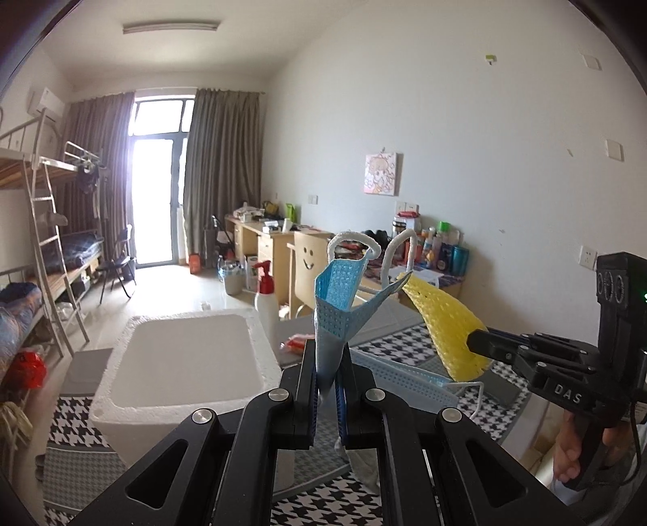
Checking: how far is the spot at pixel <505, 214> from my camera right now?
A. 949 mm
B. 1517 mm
A. 949 mm
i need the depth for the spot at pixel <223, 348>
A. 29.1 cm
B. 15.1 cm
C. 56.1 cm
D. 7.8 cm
A. 29.1 cm
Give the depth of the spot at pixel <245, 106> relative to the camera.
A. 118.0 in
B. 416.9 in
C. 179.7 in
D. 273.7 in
A. 118.0 in
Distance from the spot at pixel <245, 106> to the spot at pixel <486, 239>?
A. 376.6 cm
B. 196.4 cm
A. 376.6 cm
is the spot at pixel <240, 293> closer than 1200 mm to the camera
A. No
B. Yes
A. No
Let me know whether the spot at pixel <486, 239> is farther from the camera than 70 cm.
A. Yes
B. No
A. Yes
